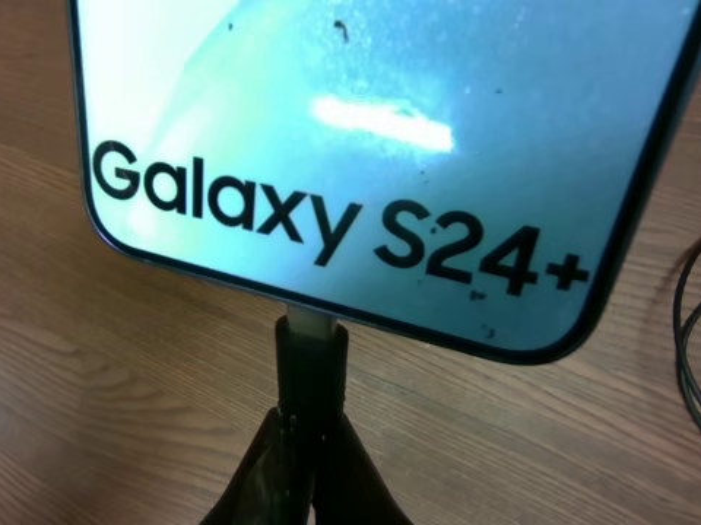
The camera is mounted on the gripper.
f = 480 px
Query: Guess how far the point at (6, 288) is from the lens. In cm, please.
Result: 48.1 cm.
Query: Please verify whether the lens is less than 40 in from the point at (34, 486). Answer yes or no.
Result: Yes.
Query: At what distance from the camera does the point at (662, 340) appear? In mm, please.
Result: 367 mm.
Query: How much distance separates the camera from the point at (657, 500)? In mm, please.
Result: 343 mm.
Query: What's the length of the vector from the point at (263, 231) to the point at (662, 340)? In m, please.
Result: 0.394 m.
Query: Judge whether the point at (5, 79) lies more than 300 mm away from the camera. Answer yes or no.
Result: Yes.
